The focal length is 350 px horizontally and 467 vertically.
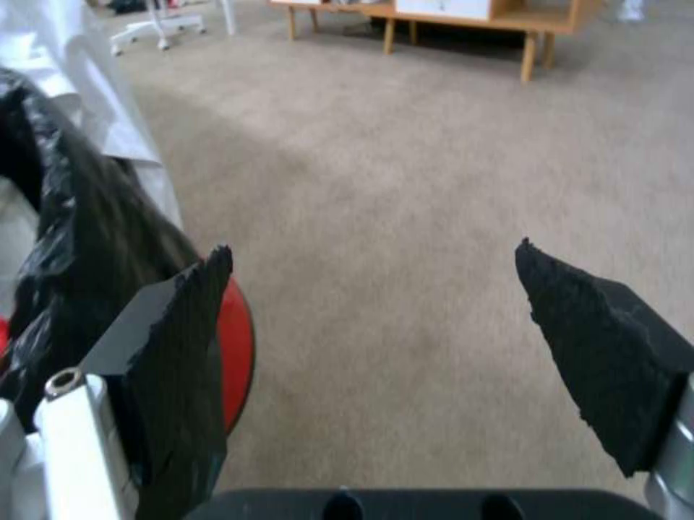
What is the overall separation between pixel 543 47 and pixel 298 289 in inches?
57.28

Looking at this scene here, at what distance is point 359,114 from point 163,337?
4.203 feet

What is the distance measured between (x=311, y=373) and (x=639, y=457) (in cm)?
54.3

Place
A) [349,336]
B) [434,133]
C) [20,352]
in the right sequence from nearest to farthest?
1. [20,352]
2. [349,336]
3. [434,133]

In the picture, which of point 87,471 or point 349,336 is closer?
point 87,471

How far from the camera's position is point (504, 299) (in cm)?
64.7

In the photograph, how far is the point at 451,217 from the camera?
0.827 meters

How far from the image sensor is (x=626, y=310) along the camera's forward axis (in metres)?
0.082

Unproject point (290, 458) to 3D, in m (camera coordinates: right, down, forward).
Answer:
(-0.081, 0.215, 0.505)

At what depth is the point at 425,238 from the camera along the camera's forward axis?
786 mm

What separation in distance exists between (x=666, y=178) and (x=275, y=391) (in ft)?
3.164

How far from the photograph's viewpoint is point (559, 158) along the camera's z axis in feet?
3.092

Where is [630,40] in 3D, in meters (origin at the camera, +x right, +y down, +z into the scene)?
(1.217, -0.710, 1.495)

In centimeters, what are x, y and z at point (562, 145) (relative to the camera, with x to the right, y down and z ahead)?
(60.8, -24.4, 98.5)

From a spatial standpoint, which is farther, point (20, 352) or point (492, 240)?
point (492, 240)

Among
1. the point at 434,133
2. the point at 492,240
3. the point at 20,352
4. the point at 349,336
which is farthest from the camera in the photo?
the point at 434,133

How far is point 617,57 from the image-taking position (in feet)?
4.551

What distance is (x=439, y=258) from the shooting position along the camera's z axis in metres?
0.739

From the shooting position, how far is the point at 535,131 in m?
1.054

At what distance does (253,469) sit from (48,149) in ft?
1.333

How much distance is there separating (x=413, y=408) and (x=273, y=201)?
1.982 feet

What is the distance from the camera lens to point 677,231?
2.318 ft

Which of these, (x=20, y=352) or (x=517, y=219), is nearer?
(x=20, y=352)
